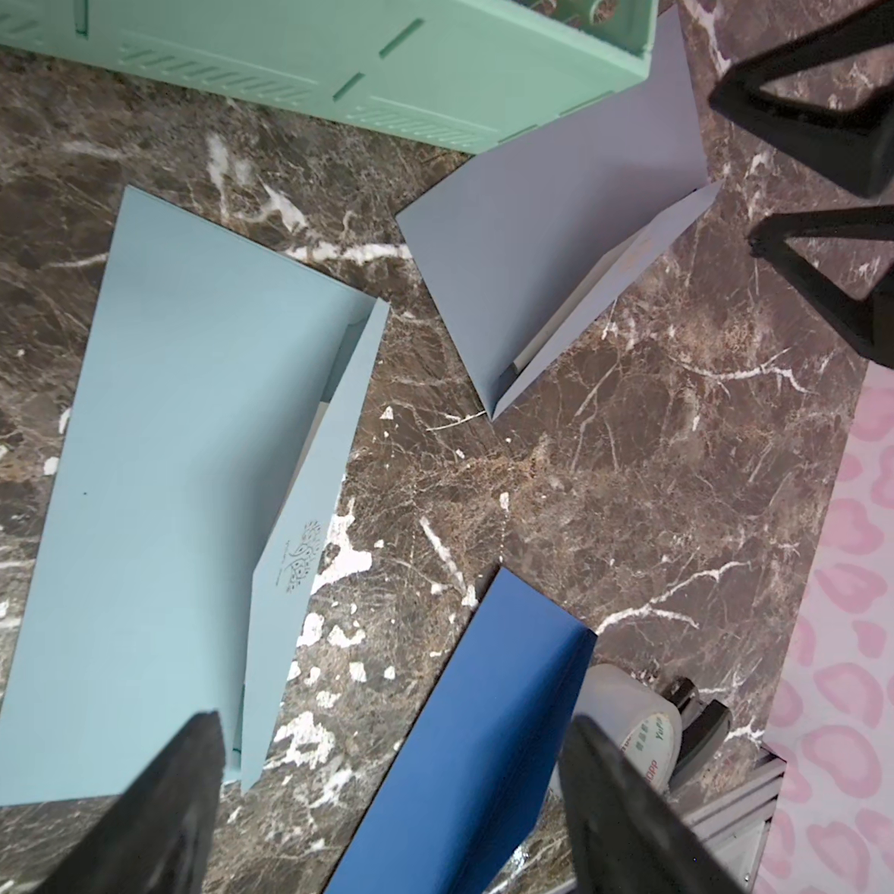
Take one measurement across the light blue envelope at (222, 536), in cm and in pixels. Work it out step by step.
True span ~ 10.4 cm
Opposite edges: (52, 496), (319, 560)
Span in pixels = sqrt((319 - 52)**2 + (560 - 496)**2) = 275 px
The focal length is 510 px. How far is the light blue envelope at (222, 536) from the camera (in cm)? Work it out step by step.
Distance from the camera = focal length * true span / span in pixels = 510 * 10.4 / 275 = 19.3 cm
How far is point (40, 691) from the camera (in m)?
0.192
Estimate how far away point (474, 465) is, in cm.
27.9
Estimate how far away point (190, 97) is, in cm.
18.0
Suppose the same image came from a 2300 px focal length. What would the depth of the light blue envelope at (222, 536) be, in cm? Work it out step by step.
Distance from the camera = focal length * true span / span in pixels = 2300 * 10.4 / 275 = 87.0 cm
